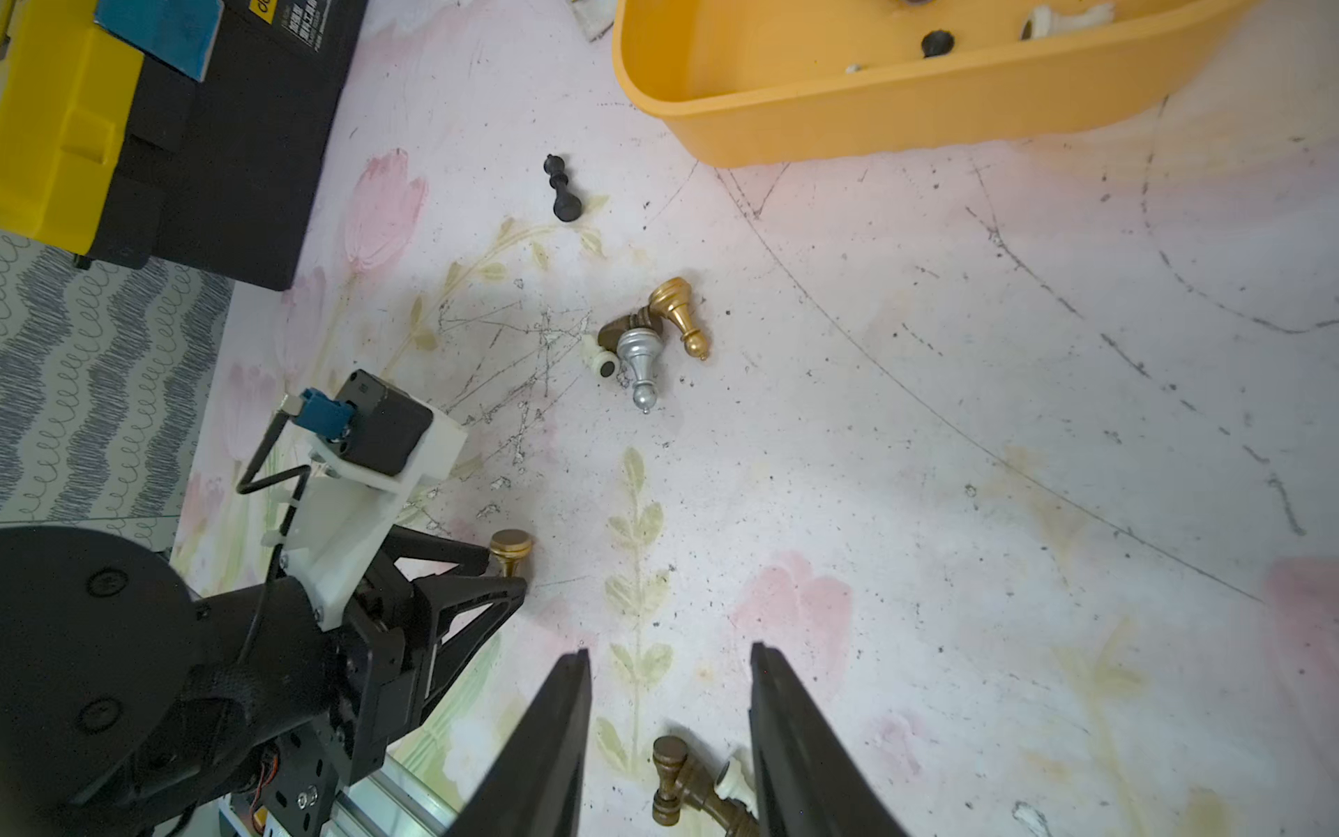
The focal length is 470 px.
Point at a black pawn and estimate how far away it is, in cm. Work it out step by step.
Position in the image: (569, 204)
Endpoints: (547, 158), (573, 220)
Span in pixels = sqrt((573 - 547)^2 + (220 - 158)^2) = 67 px
True span ≈ 4.6 cm
Depth = focal length * true span / span in pixels = 470 * 4.6 / 67 = 32.3 cm
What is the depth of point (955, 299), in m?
0.21
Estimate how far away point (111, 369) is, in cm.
48.8
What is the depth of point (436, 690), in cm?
22.9
